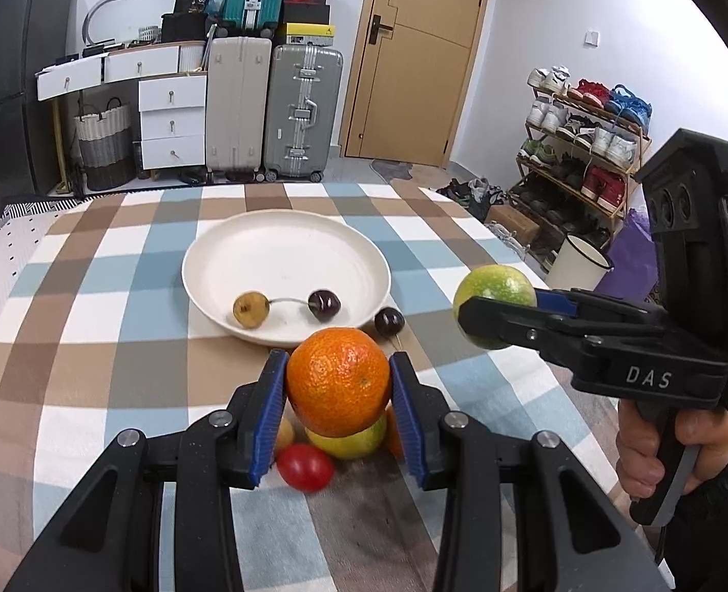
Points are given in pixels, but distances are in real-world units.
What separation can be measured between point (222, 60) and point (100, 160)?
0.975m

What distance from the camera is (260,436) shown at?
7.1 cm

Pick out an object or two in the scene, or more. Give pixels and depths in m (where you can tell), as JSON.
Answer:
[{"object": "shoe rack", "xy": [578, 151]}, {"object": "cherry", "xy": [324, 305], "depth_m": 0.298}, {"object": "plate", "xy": [296, 233], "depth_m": 0.406}, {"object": "brown fruit", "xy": [251, 308], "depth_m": 0.266}, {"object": "cloth", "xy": [91, 346], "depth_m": 0.214}, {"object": "orange", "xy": [338, 382], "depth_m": 0.101}]

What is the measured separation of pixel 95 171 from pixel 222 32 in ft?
4.281

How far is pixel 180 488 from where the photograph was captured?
1.87 inches

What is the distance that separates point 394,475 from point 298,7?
255.7 centimetres

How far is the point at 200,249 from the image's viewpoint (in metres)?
0.328

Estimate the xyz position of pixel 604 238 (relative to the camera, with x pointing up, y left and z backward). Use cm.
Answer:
(28.5, -131.7, -132.2)

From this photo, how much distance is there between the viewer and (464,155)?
283.1 centimetres

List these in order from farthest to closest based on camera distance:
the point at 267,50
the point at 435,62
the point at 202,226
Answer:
the point at 435,62
the point at 267,50
the point at 202,226

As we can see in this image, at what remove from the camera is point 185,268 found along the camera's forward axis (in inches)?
11.22

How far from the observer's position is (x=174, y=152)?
155.2 centimetres

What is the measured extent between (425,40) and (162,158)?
2.259 metres

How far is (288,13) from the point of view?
1.505m

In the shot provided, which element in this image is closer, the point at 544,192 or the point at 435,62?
the point at 544,192

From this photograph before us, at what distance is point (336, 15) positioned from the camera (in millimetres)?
1678

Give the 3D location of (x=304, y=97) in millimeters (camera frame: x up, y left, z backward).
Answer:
(1165, 335, -1570)

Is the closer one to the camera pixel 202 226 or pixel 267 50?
pixel 202 226
